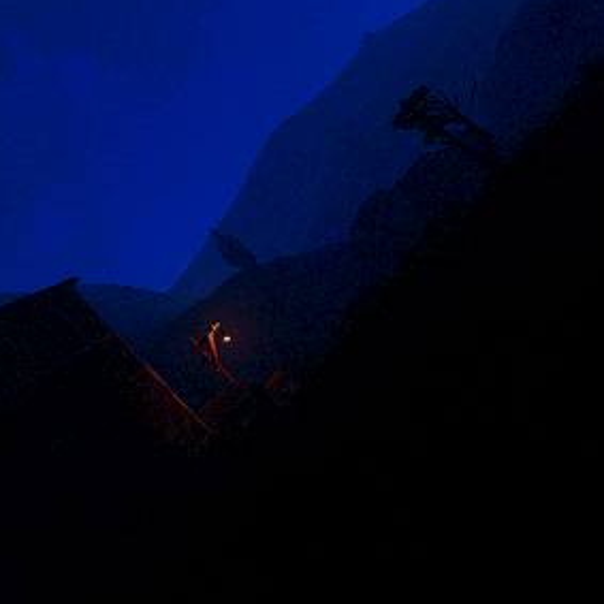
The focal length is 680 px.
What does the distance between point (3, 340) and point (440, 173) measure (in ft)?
72.1

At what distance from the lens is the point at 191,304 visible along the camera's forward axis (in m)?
63.9

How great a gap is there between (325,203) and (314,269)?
121 feet

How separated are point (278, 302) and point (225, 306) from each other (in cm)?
301

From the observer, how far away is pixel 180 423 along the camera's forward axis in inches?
763

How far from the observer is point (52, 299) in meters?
19.4

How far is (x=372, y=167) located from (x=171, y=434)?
2195 inches

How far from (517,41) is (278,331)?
83.2 feet

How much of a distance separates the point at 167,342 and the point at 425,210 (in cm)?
1569

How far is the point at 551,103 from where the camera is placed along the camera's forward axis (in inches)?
1289

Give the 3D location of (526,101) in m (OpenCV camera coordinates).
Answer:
(14.95, -13.49, 46.30)

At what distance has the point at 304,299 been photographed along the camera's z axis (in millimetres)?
39136

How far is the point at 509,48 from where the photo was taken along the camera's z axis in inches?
1769

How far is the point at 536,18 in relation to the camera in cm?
4385

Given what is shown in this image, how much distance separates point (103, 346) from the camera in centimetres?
1954

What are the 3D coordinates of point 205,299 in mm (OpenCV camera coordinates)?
(-5884, -128, 41503)

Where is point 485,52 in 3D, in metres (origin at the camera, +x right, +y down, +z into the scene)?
(17.05, -23.21, 63.09)

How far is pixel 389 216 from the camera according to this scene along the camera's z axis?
115 ft
